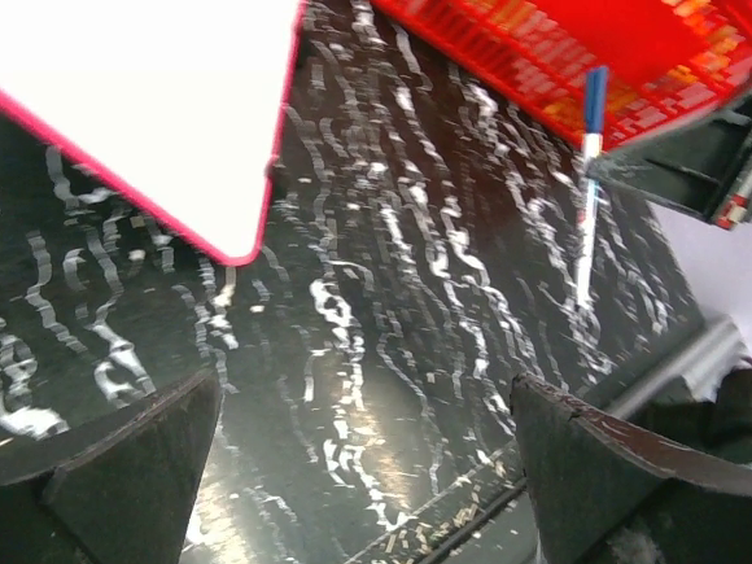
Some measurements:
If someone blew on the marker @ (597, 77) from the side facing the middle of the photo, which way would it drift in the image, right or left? Right.
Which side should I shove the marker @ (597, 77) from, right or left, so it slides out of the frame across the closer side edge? Left.
